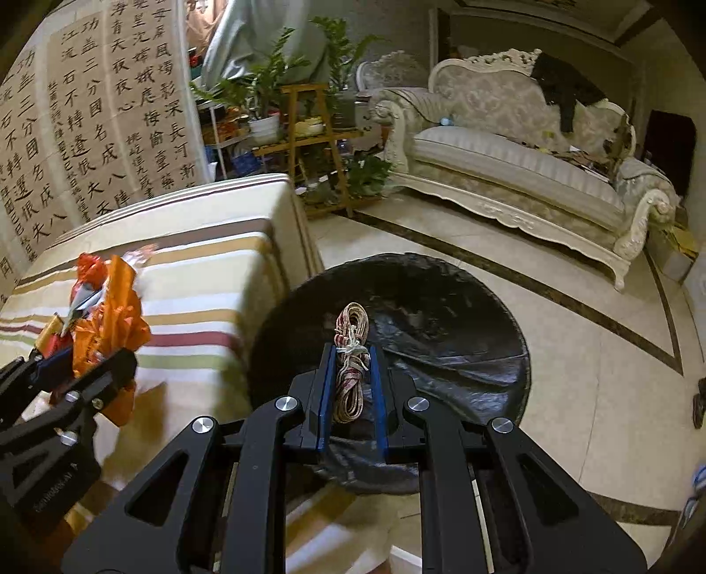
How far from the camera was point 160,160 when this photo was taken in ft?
2.705

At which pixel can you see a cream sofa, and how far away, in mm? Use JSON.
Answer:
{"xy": [520, 168], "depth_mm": 1070}

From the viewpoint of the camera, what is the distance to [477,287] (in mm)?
301

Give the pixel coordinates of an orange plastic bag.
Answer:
(117, 309)

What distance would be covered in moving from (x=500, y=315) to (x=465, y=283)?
2.35 inches

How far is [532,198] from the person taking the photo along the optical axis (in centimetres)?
113.9

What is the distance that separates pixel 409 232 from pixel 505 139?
0.828m

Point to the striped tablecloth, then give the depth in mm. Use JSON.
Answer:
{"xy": [198, 283], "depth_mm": 215}

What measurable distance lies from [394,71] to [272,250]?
347.1 cm

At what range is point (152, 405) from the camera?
0.129m

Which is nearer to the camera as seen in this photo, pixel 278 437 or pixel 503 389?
pixel 278 437

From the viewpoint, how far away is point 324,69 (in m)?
1.304

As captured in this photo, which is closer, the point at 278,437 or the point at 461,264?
the point at 278,437

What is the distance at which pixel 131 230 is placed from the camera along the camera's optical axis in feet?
1.048

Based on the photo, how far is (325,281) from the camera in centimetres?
33.6

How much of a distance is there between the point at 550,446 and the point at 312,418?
35.59 inches

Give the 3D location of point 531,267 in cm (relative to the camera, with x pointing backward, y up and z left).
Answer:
(-115.8, 8.8, -89.3)

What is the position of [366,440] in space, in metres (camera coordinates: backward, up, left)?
(-0.191, -0.123, -0.009)

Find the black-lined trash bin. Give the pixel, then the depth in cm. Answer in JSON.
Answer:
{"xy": [441, 318], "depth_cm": 35.2}

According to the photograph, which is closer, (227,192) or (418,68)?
(227,192)

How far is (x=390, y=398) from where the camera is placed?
0.268ft
